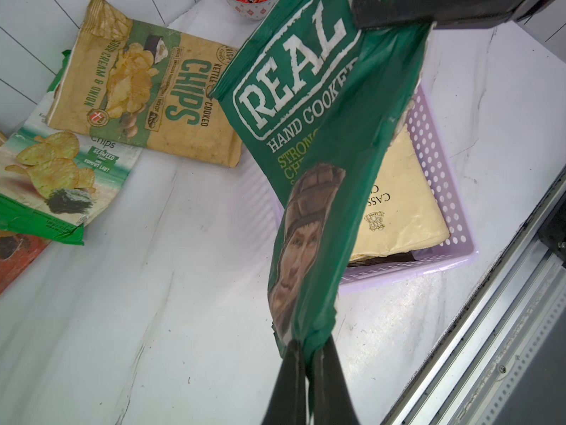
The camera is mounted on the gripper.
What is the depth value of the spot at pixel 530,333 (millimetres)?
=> That's 357 millimetres.
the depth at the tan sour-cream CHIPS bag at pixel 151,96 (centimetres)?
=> It's 38.6 centimetres away.
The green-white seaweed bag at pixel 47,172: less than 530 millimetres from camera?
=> Yes
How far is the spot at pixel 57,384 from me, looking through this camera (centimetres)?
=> Depth: 33.2 centimetres.
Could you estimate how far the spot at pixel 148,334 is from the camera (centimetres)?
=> The depth is 34.6 centimetres.
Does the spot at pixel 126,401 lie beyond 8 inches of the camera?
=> Yes
